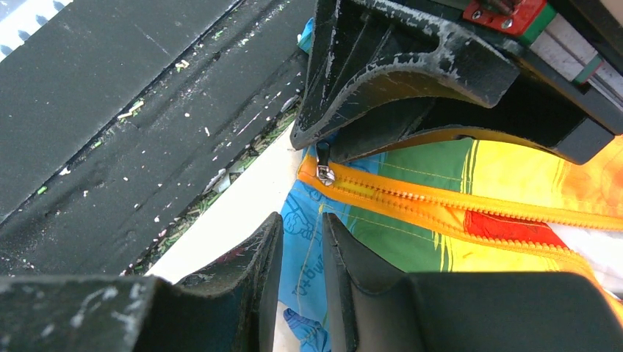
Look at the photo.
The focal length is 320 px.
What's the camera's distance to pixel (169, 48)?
~169 mm

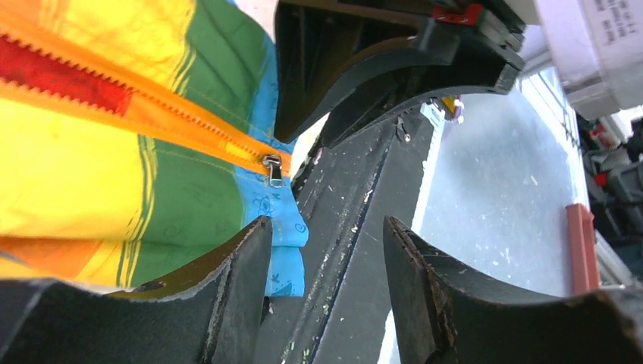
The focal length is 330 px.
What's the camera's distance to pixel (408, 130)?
~350 mm

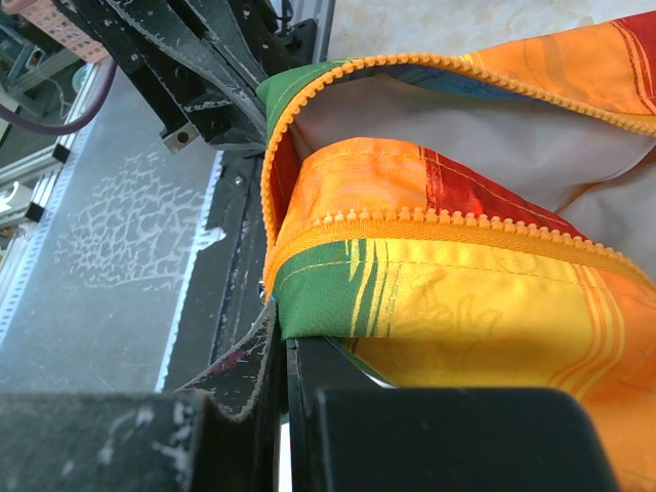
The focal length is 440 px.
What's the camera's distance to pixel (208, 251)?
~454 mm

